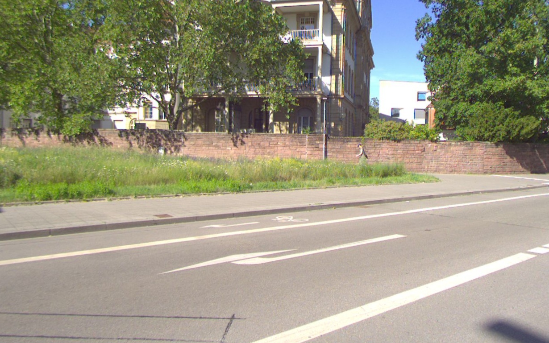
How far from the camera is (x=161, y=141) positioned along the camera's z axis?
3289 cm

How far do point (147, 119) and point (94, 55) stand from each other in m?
41.5

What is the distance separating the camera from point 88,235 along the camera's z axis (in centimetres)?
801

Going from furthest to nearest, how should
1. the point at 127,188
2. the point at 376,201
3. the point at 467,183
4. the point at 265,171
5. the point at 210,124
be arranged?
the point at 210,124 → the point at 467,183 → the point at 265,171 → the point at 376,201 → the point at 127,188

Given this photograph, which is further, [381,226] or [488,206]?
[488,206]

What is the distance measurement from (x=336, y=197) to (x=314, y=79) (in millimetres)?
30177

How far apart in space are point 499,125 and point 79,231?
3049 cm

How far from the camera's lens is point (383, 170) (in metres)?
21.6

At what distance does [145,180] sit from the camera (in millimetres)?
14181

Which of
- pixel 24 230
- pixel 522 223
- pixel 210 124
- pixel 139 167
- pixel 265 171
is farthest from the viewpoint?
pixel 210 124

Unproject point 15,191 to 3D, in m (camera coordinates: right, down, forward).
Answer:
(-6.40, 0.47, 11.06)

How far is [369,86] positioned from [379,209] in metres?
55.7

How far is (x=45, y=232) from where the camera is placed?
8.06 m

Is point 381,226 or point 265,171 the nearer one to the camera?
point 381,226

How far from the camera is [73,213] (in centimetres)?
945

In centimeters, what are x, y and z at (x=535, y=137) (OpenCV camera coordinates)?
(2121, -263, 3557)

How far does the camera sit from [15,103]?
32.0 meters

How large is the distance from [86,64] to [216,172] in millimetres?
20346

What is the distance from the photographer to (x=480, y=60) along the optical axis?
3283 cm

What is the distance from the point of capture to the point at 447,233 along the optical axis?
859 centimetres

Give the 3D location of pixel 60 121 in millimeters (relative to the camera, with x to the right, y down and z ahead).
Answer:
(-16842, -3767, 35067)

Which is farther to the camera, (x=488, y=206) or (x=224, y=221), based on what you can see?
(x=488, y=206)

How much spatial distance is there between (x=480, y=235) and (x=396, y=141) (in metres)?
22.2
